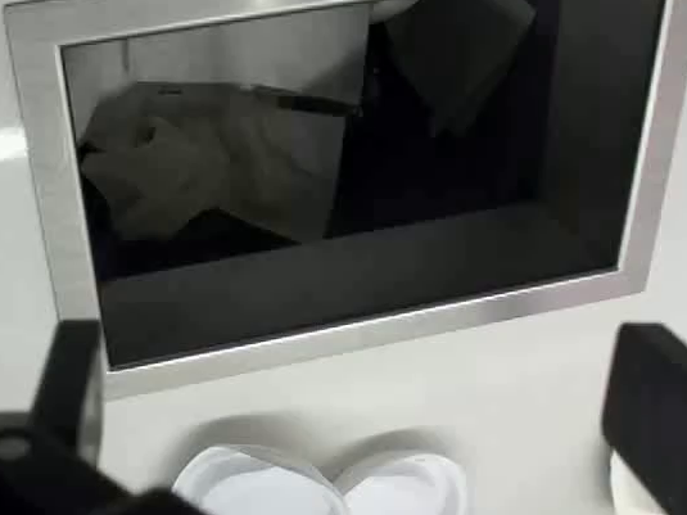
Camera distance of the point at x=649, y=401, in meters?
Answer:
I'd estimate 0.156 m.
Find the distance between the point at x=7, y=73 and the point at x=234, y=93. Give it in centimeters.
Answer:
Close to 27.2 cm.
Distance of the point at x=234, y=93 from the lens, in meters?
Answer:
Looks like 0.599 m.
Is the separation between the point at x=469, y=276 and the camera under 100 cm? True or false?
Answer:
True.
